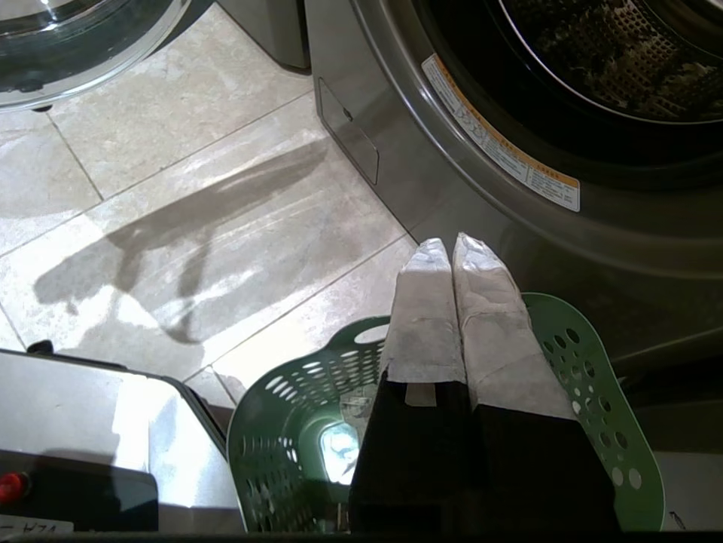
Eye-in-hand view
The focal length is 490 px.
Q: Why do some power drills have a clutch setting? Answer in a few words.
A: To limit torque when driving screws
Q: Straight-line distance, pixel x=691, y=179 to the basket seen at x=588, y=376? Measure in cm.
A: Around 24.5 cm
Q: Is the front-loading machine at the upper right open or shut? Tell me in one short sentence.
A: It is open, with its drum showing.
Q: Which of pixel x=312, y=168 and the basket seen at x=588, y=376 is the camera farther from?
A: Pixel x=312, y=168
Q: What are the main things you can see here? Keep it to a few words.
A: Front-loading machine, green basket, gripper fingers, tiled floor
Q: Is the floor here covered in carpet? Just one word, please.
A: No
